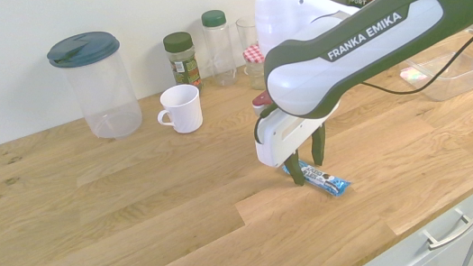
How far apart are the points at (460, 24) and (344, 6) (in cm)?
19.4
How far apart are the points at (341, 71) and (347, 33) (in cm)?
4.0
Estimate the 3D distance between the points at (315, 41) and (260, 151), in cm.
24.1
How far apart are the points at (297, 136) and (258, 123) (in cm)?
8.8
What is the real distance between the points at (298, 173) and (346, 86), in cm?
29.3
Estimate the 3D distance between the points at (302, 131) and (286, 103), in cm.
18.6
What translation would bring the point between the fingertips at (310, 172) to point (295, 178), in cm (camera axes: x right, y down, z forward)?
-3.0, 0.4, -3.1
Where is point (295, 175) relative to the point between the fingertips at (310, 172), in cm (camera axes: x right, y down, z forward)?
-2.9, -0.3, -4.2
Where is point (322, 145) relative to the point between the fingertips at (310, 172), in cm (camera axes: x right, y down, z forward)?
2.3, -5.2, -0.8
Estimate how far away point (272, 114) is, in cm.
53.3
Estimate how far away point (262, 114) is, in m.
0.52
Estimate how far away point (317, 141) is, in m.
0.65
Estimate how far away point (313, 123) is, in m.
0.60
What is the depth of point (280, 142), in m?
0.54
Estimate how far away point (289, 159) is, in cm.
59.8
